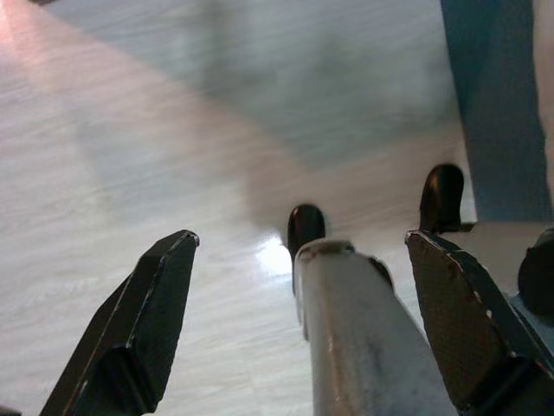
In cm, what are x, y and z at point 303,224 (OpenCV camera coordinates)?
(4.2, 3.3, 62.3)

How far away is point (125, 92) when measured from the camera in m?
0.623

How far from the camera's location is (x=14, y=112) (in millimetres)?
626

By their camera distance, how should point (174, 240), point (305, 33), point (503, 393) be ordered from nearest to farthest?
point (503, 393)
point (174, 240)
point (305, 33)

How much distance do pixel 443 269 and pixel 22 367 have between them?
827mm

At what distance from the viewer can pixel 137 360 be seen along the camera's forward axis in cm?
6.9

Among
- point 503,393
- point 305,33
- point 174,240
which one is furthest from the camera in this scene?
point 305,33

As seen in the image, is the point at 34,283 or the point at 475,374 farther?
the point at 34,283

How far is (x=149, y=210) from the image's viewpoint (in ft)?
2.095

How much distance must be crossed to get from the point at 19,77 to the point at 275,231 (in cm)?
52.9

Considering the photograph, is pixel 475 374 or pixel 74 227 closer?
pixel 475 374

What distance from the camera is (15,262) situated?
0.647 m

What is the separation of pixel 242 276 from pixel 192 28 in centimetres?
44.8

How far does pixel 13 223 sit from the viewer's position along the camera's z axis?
2.106ft

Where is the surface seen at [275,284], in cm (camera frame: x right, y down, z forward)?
(-0.7, 14.6, 64.9)

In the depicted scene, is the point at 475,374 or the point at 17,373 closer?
the point at 475,374

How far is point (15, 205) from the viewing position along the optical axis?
63.9 centimetres

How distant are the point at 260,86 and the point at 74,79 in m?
0.331

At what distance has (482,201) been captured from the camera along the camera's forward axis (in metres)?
0.651

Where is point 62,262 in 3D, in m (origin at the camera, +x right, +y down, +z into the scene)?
(-0.399, 0.105, 0.646)

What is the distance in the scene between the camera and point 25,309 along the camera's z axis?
653 mm

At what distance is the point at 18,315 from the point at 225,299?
1.270 ft

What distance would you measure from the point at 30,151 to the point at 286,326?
0.562 meters
